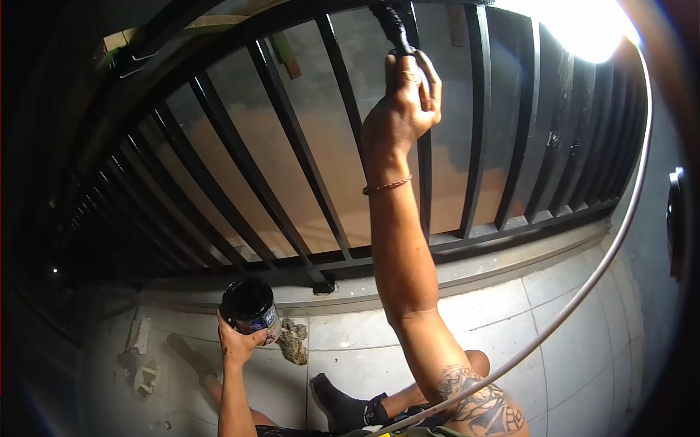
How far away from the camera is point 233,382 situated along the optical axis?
0.992ft

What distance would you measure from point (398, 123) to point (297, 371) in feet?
2.56

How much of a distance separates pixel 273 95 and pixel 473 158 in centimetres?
35.1

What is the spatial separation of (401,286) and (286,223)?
29.9cm

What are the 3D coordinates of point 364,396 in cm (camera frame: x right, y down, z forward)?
(6.9, 52.4, 53.5)

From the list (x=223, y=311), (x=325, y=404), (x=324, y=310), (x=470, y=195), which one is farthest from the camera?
(x=324, y=310)

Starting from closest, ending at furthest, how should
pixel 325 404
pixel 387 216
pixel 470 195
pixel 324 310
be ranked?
pixel 387 216, pixel 470 195, pixel 325 404, pixel 324 310

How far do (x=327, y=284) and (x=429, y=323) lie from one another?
1.441 ft

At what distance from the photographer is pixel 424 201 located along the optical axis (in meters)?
0.41

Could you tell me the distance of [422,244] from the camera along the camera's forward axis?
25.9 cm

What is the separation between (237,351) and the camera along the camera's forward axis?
12.96 inches

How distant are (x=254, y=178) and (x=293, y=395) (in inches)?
27.45

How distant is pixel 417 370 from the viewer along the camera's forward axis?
22.0 centimetres

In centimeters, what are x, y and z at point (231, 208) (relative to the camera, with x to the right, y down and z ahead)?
(-24.0, -3.5, 44.7)

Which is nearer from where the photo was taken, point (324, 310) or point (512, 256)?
point (512, 256)

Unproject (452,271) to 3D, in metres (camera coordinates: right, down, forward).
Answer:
(0.327, 0.138, 0.594)

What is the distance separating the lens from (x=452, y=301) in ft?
2.18

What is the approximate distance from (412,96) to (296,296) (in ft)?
2.15

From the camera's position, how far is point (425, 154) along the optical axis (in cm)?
33.0

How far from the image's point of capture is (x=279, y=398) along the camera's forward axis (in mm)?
590

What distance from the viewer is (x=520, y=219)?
1.546ft

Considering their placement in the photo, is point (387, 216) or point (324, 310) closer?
point (387, 216)
